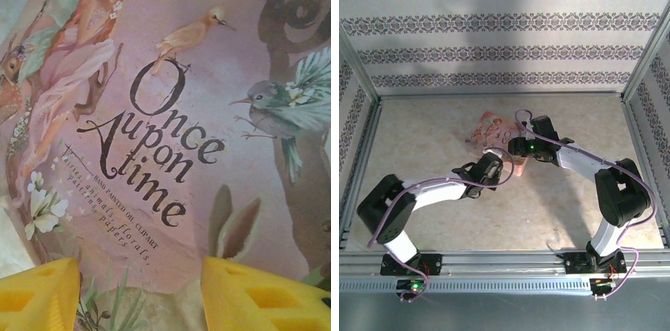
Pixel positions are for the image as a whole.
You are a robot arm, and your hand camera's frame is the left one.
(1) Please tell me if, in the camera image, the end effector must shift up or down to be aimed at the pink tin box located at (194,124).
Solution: Up
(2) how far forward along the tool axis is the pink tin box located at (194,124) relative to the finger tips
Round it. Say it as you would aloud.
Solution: Four centimetres
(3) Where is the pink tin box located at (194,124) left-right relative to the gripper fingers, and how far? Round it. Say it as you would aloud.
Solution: Right: two centimetres
